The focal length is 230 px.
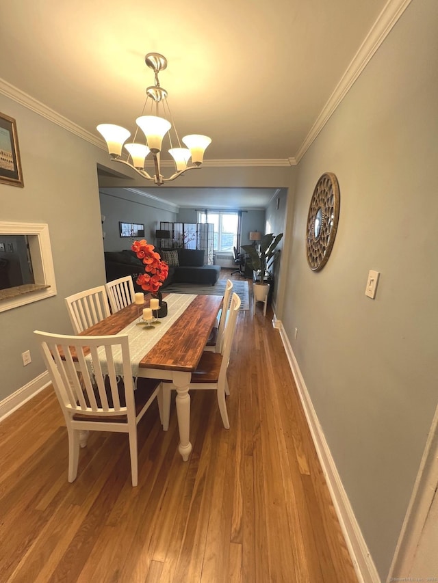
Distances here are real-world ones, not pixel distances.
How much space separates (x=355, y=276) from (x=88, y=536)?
186 cm

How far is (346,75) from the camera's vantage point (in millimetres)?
1396

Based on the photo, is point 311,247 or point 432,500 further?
point 311,247

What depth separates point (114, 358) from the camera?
1231 millimetres

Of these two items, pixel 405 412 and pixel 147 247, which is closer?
pixel 405 412

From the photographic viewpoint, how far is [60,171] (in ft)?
6.95

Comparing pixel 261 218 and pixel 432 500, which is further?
pixel 261 218

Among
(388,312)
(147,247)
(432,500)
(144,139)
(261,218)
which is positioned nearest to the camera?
(432,500)

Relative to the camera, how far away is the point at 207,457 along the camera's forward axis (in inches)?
58.8

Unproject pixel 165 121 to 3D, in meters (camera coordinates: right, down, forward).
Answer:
(-0.31, -1.00, 1.33)

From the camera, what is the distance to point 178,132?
2377 millimetres

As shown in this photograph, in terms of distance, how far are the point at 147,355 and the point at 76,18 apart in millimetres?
1736

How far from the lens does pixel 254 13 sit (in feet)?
3.46

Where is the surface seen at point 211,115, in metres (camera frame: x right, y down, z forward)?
(-0.07, -1.55, 1.99)

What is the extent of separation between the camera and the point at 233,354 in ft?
9.22

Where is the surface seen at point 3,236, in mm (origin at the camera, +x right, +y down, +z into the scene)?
(-1983, -503, 2084)

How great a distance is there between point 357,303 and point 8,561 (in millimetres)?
2008

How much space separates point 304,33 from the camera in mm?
1147

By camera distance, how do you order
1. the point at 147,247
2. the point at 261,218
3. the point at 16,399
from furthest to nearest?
the point at 261,218 > the point at 16,399 > the point at 147,247

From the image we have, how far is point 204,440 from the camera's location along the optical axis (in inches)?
63.7

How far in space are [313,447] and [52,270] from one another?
2.60 m

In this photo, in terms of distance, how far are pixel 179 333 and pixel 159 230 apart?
6.61 meters

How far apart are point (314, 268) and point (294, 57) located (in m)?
1.35
